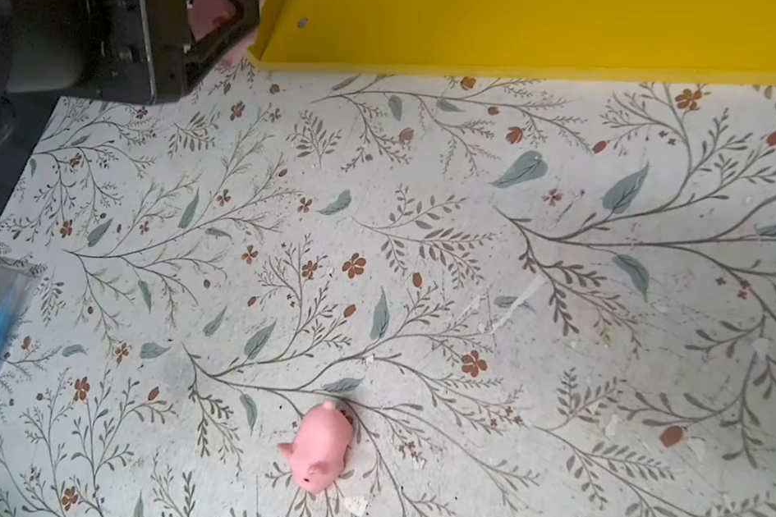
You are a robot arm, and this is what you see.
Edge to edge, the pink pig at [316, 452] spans 3.9 cm.
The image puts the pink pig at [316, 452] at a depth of 30.7 cm.
